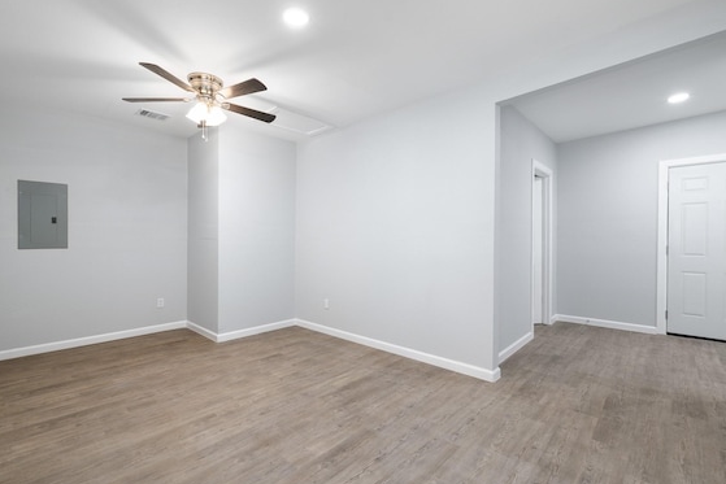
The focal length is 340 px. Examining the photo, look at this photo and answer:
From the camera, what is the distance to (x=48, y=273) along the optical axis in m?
3.77

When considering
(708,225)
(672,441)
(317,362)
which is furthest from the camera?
(708,225)

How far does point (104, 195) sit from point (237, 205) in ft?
5.23

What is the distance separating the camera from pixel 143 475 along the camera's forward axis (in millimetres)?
1833

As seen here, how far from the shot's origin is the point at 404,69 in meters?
2.94

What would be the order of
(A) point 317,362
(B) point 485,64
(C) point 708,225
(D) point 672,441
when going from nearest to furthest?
1. (D) point 672,441
2. (B) point 485,64
3. (A) point 317,362
4. (C) point 708,225

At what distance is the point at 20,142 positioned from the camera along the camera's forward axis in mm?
3586

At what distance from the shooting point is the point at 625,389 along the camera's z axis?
2.97 metres

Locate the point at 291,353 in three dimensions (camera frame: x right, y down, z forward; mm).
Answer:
(-808, 1248, 3826)

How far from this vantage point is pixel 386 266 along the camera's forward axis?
3974 mm

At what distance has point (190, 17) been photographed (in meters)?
2.20

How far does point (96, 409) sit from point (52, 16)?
2762mm

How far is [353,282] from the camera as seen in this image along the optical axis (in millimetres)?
4337

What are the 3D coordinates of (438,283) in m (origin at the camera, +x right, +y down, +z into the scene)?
(0.76, 0.42, 3.50)

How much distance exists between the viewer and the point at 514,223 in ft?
12.6

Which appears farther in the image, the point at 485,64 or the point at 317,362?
the point at 317,362

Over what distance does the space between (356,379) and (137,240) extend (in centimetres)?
342

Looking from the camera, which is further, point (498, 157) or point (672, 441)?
point (498, 157)

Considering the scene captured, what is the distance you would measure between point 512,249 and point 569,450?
6.77 feet

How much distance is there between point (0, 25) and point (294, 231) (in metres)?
3.47

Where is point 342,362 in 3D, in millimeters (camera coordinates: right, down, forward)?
(-223, 1252, 3569)

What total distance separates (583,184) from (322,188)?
3829mm
